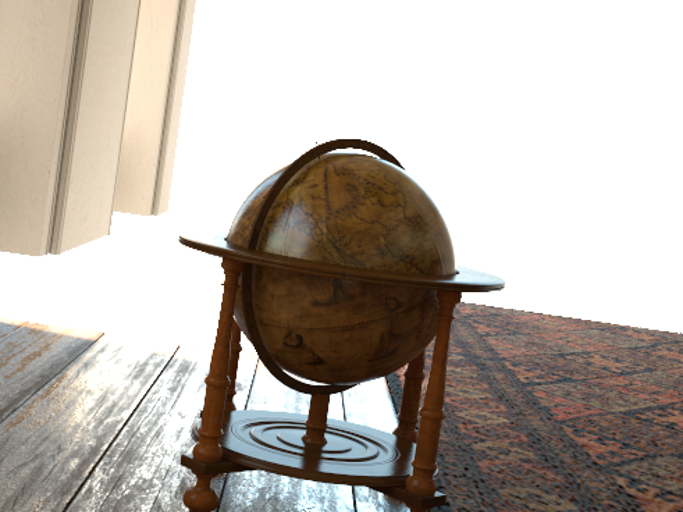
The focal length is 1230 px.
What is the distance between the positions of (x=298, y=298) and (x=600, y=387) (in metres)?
4.83

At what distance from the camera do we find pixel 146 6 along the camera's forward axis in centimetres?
1940

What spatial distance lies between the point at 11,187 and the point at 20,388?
6.06m

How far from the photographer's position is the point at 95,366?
22.7ft

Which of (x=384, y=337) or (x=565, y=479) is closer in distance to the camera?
(x=384, y=337)

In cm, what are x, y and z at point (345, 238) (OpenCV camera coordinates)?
(1, -6, 443)

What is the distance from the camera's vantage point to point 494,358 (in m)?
9.46

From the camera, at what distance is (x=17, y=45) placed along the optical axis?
1166 cm

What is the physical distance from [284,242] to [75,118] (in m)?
8.20

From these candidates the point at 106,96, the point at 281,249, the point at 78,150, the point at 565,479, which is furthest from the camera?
the point at 106,96

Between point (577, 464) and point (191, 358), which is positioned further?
point (191, 358)

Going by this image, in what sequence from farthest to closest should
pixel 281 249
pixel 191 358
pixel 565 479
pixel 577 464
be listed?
pixel 191 358 → pixel 577 464 → pixel 565 479 → pixel 281 249

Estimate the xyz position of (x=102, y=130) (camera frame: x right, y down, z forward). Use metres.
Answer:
(-2.71, -1.43, 13.79)

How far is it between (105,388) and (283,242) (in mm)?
2291

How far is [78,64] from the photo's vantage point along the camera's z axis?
12088 millimetres

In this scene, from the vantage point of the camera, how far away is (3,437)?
16.8 ft

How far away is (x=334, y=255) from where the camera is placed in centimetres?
441

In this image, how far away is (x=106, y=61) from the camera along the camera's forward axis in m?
13.4

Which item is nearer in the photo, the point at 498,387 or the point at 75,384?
the point at 75,384

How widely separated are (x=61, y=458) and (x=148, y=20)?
50.2ft

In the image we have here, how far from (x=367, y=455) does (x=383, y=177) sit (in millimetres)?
1080

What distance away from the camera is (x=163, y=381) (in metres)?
6.80

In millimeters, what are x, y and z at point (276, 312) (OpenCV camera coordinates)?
(-240, 205, 4509)
